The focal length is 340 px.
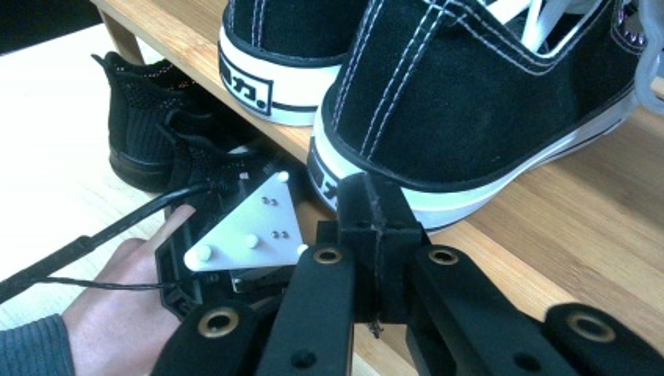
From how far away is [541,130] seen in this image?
12.0cm

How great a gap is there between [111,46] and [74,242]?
377 millimetres

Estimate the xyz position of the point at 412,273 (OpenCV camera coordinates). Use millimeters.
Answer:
(18, 19, 74)

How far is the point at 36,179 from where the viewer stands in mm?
327

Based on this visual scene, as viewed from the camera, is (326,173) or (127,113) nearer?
(326,173)

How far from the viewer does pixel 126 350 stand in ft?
0.68

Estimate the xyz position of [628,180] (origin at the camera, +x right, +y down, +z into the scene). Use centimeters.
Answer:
(15.4, -0.3, 17.5)

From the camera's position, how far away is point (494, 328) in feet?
0.17

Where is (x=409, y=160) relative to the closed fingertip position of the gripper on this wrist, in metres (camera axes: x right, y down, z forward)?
(0.018, -0.016, 0.004)

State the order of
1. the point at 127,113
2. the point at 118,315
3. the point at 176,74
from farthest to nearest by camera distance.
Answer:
the point at 176,74 → the point at 127,113 → the point at 118,315

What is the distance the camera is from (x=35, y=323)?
20.6 centimetres

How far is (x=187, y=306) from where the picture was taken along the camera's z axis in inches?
7.78

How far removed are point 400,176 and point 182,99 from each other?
23.2cm

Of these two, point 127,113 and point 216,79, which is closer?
point 216,79

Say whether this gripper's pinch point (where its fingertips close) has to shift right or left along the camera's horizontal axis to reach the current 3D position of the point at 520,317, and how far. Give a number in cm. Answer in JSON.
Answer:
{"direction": "right", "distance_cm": 2.2}

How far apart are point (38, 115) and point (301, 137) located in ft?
1.26

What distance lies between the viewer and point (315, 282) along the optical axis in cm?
6.5

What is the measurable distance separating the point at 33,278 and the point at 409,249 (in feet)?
0.73

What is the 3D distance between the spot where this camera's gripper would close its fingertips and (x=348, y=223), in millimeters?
30

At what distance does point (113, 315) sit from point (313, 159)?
168 millimetres

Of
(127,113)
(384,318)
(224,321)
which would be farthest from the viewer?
(127,113)

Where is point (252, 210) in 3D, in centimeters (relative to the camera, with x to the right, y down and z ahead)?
(-4.2, 1.2, 18.3)

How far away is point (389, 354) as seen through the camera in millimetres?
282

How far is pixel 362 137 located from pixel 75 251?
175mm

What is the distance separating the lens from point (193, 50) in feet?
0.57

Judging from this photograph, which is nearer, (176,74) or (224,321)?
(224,321)

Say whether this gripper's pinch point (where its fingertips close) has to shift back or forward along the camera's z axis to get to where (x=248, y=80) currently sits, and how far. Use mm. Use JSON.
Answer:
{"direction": "forward", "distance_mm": 24}
